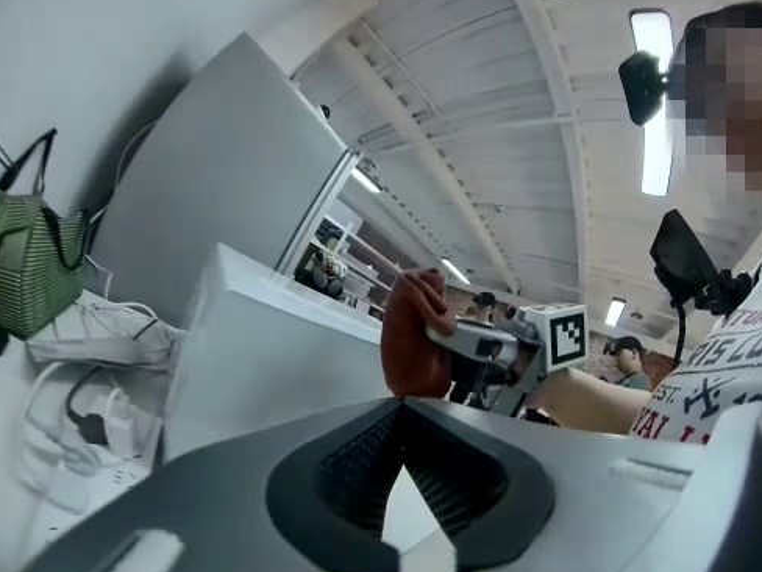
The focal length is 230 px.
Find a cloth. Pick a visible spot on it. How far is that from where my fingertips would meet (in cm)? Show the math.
Where the fingertips would meet: at (412, 396), depth ≈ 11.0 cm
Cloth: at (411, 339), depth ≈ 24.3 cm
Ahead = object depth − fingertip depth = 24.3 − 11.0 = 13.3 cm
Right of the fingertips ≈ 0.8 cm
Down from the fingertips ≈ 0.1 cm
Straight-line distance = √(ahead² + right² + down²) = √(13.3² + 0.8² + 0.1²) = 13.3 cm
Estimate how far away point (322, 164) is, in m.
0.718
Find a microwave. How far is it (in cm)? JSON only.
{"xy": [269, 361], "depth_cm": 20.3}
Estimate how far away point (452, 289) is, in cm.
461.5
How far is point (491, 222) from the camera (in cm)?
336.9
